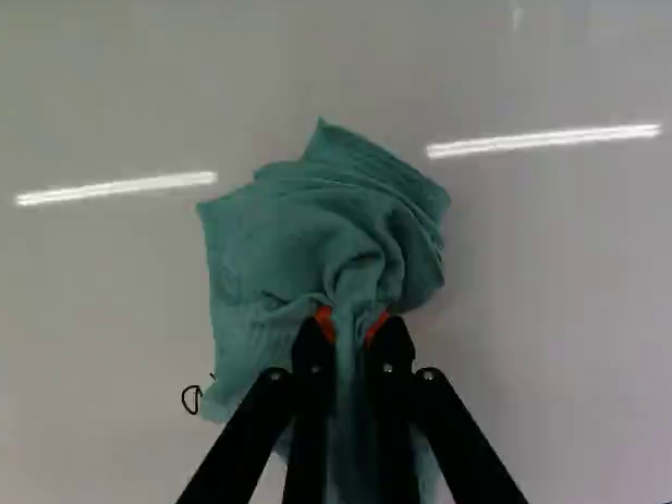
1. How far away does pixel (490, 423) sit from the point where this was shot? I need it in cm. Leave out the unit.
18.9
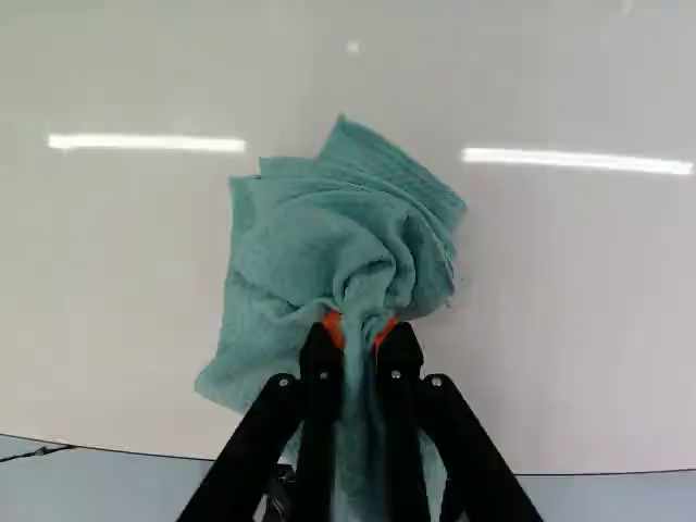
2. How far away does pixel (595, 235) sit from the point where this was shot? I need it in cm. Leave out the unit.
20.0
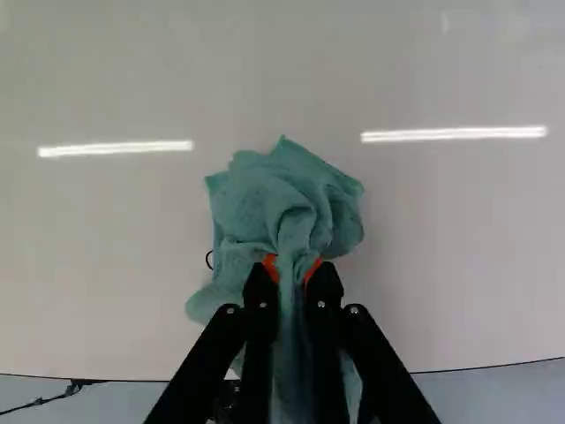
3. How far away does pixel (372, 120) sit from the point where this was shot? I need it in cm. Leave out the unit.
25.1
